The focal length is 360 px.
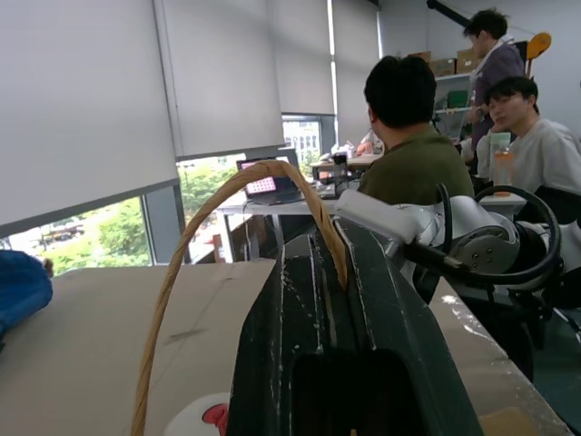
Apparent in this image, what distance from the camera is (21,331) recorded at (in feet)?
1.67

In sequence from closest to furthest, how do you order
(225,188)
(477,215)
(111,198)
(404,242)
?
(225,188) < (404,242) < (477,215) < (111,198)

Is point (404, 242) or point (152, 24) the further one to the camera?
point (152, 24)

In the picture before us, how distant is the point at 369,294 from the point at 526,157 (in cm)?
161.8

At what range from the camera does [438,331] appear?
0.200 feet

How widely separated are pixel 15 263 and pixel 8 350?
0.14 metres

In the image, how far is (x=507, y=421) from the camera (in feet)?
0.97

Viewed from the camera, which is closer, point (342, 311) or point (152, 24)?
point (342, 311)

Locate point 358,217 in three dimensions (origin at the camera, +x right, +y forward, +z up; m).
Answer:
(0.039, 0.215, -0.001)

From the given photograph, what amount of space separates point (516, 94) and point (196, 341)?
150.5 centimetres

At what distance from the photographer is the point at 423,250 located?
0.753 ft

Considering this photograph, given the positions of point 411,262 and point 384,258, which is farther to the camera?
point 411,262

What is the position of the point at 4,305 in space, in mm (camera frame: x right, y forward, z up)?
(-411, 501, -127)

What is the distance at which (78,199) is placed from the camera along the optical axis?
3.331 feet

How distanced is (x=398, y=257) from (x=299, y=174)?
6.41 inches

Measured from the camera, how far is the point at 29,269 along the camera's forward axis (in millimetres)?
557

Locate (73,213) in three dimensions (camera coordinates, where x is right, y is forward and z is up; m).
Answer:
(-0.623, 1.003, 0.006)

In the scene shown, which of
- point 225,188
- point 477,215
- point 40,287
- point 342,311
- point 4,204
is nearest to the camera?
point 342,311

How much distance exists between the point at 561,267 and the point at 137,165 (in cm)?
126.4

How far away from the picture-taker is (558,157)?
1.31m

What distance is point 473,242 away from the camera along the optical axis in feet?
0.90

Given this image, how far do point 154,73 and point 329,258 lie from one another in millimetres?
1532

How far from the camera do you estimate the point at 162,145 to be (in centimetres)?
140.8
